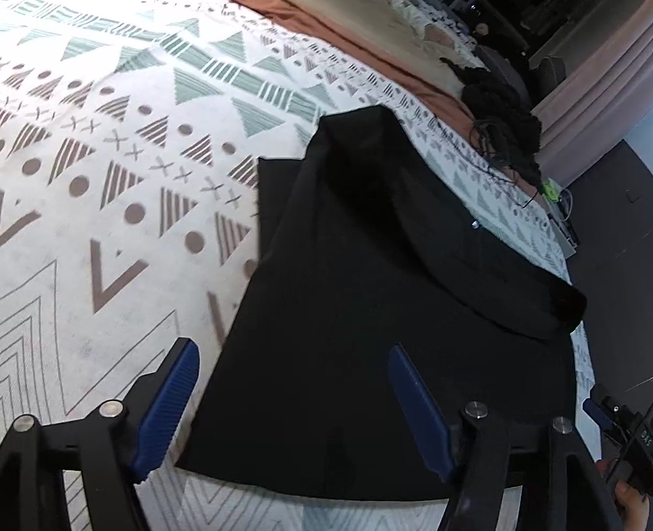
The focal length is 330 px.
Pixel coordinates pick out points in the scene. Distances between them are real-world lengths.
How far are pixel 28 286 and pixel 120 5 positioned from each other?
19.33 inches

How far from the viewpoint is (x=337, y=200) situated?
305mm

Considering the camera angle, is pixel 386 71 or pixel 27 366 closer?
pixel 27 366

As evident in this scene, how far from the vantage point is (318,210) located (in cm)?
28.6

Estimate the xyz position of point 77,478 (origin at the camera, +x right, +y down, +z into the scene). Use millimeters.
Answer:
(-121, 111, 102)

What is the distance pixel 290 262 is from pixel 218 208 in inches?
2.82

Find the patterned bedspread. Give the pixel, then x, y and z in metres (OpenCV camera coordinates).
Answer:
(92, 176), at (-0.166, -0.064, 0.185)

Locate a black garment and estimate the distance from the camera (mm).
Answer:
(376, 326), 266 mm

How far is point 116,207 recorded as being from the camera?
0.19 meters

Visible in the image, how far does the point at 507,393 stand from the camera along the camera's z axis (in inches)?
13.18

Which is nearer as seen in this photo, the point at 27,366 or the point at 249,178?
the point at 27,366

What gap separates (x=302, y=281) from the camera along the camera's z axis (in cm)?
24.3

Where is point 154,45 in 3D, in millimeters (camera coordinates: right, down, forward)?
(-212, -285, 305)

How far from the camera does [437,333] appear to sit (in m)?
0.31

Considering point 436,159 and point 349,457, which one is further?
point 436,159

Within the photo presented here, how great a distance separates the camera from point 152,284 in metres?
0.18

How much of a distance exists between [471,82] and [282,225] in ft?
3.52

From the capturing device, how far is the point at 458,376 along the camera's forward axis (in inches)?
11.82

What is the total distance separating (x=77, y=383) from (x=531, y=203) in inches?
46.47
